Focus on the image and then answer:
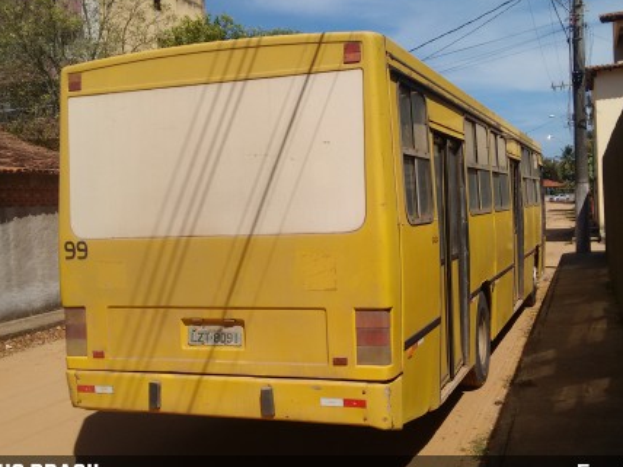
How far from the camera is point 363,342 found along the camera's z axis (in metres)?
4.57

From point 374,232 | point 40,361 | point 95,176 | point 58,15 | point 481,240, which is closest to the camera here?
point 374,232

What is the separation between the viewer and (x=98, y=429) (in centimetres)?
687

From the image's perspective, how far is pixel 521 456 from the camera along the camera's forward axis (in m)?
5.25

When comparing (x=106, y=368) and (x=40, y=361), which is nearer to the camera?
(x=106, y=368)

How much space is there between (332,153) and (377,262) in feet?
2.54

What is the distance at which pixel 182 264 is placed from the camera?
5.09 m

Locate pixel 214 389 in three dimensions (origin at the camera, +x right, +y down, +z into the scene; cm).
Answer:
(-65, 106, 491)

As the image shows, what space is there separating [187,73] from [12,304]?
9742 mm

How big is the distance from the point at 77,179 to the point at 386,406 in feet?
9.31

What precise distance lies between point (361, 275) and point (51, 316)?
10710 millimetres

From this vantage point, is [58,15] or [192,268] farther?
[58,15]

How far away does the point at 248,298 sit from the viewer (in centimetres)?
488

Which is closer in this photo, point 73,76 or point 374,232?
point 374,232

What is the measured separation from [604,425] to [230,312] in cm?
321

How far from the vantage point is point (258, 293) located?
4858mm

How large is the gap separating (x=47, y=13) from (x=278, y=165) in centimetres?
2037

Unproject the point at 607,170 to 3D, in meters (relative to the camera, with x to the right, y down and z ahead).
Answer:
(6.27, -1.33, 14.94)

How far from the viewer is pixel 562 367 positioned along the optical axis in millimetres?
7896

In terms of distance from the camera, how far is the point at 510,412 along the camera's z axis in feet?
21.1

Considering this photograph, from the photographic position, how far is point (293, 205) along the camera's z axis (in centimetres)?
479

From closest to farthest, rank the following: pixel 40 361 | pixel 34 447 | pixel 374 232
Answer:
pixel 374 232, pixel 34 447, pixel 40 361

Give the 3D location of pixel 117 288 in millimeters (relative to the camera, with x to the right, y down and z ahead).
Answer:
(-1400, 400, 5277)
